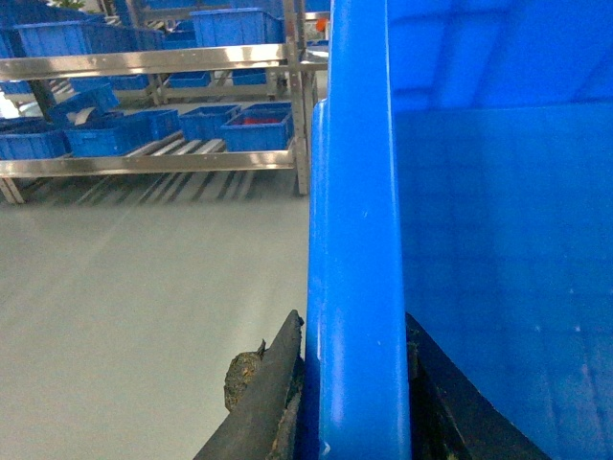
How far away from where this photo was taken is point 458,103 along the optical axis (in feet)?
0.889

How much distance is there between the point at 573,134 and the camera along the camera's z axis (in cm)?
26.2

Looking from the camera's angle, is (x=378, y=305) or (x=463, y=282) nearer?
(x=378, y=305)

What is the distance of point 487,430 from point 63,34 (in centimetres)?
230.6

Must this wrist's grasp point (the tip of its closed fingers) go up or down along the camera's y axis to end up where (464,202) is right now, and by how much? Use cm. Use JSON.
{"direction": "up", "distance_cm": 4.6}

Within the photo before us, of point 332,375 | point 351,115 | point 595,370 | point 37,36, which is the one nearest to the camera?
point 332,375

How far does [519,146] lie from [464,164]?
4.1 cm

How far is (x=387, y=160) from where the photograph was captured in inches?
3.33

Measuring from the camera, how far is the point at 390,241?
0.253 ft

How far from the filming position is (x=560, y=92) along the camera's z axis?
0.262 metres

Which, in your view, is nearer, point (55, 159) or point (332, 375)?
point (332, 375)

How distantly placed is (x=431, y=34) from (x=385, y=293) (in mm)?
198

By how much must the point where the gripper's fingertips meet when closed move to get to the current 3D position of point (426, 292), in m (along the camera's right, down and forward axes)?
(0.058, 0.010, 0.137)

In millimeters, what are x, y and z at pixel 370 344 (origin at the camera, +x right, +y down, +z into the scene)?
(10, 19, 72)

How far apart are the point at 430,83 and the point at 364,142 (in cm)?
20.0

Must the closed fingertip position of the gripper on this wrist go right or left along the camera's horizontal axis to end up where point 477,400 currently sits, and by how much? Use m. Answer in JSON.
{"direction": "right", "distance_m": 0.019}

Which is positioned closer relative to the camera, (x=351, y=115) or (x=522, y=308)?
(x=351, y=115)

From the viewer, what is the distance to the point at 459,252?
24.1cm

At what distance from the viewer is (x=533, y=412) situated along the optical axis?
0.678 ft

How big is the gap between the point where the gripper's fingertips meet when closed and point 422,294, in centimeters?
15.0

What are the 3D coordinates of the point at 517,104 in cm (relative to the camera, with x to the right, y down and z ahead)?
(14.1, -9.5, 27.2)

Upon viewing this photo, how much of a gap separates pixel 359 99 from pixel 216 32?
192.5 centimetres

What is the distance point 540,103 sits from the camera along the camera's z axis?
27.0 centimetres

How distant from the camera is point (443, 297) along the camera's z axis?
232mm

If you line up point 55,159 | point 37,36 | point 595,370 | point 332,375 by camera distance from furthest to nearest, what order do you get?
point 55,159
point 37,36
point 595,370
point 332,375

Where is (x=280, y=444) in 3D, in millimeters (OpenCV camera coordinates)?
(-6, 33, 63)

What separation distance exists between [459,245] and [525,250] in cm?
3.9
